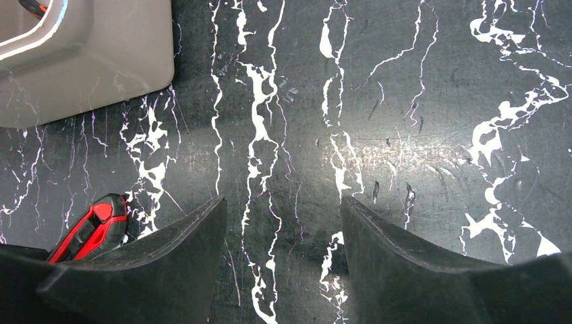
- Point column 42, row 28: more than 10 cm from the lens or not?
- Yes
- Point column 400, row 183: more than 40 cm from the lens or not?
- No
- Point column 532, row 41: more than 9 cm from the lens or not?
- Yes
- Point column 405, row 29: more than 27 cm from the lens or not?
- No
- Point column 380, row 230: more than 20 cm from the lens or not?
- No
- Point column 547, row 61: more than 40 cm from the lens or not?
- No
